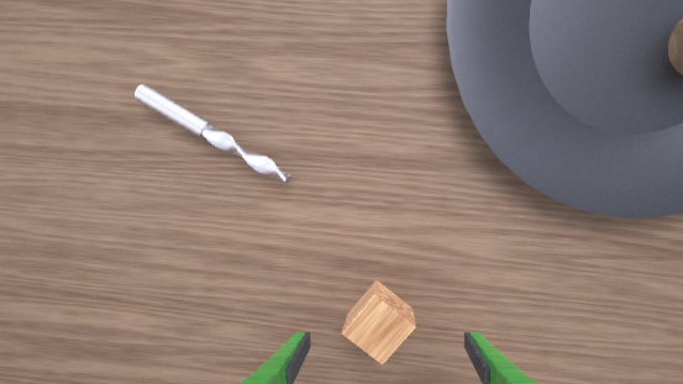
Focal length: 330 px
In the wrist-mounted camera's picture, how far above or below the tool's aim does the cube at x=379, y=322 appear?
Up by 0.5 centimetres
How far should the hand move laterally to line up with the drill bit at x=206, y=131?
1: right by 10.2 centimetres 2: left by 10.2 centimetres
2: left by 10.2 centimetres
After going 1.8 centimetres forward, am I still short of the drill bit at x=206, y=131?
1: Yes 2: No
1: Yes
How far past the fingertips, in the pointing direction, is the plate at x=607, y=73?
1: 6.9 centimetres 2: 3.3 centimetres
2: 3.3 centimetres
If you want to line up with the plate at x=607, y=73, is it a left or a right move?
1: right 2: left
1: right
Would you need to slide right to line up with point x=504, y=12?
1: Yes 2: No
1: Yes
